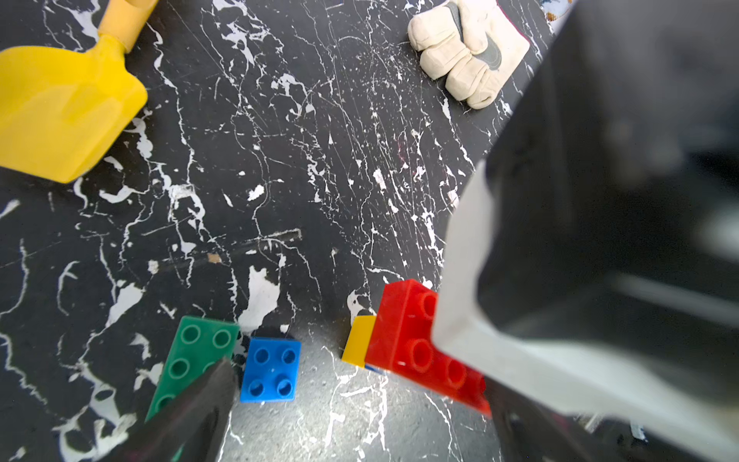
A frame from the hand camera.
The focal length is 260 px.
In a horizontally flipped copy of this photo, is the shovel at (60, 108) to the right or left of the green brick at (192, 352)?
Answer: Right
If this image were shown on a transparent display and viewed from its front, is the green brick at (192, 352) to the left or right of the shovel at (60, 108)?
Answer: Right
